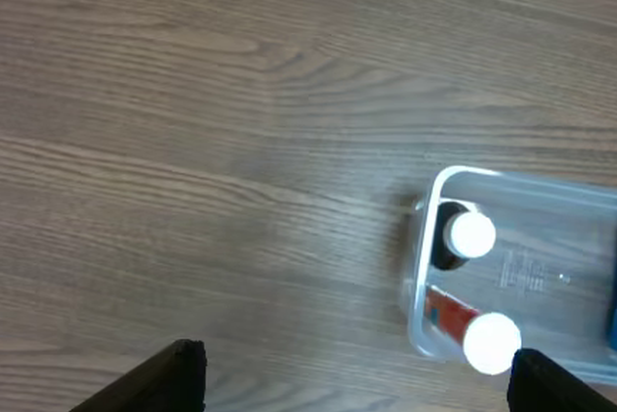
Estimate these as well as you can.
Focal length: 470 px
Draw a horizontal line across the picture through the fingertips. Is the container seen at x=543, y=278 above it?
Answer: Yes.
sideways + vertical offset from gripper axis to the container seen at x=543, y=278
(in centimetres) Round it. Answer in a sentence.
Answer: It's 17 centimetres to the right and 17 centimetres down in the gripper's frame.
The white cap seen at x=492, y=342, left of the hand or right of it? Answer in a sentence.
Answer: With respect to the fingers, the white cap seen at x=492, y=342 is located on the right.
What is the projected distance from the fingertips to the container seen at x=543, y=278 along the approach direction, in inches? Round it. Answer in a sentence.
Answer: For the fingertips to be even with the container seen at x=543, y=278, the arm must advance 11 inches.
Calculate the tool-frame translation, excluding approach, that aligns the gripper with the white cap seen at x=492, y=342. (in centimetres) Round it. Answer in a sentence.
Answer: Move the gripper 8 centimetres to the right and 12 centimetres down.
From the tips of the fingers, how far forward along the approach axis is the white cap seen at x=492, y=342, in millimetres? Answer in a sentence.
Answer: Along the gripper's pointing direction, the white cap seen at x=492, y=342 lies ahead of the fingertips by 133 millimetres.
